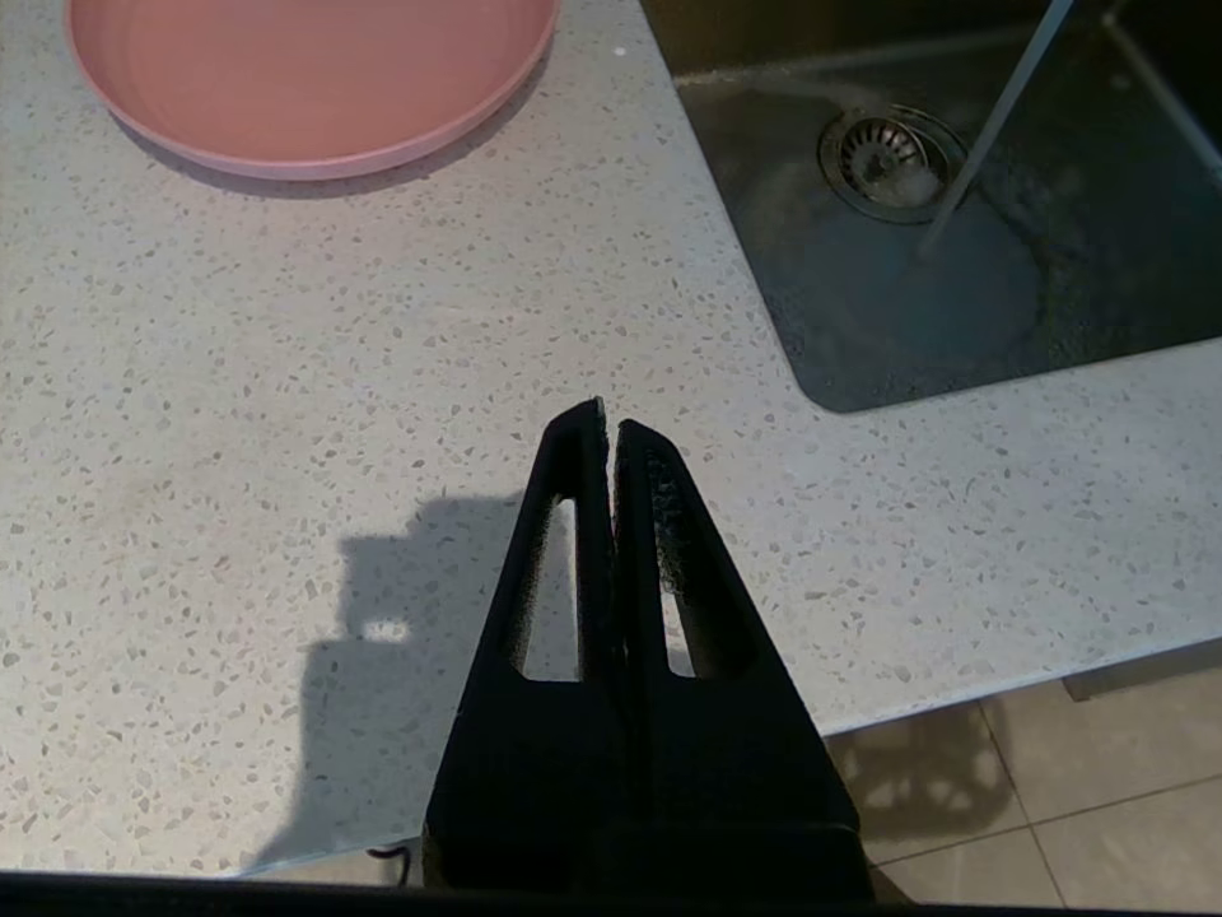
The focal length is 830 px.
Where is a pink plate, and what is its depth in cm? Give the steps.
Location: (311, 70)
Opposite edges: (94, 91), (517, 91)
Size in the image = 517 − 94 = 423 px
Real size ≈ 16.8 cm
Distance from the camera = focal length × real size / size in the image = 830 × 16.8 / 423 = 33.0 cm
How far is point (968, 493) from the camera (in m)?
0.292
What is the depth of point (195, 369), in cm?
30.1
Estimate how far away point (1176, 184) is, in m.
0.599
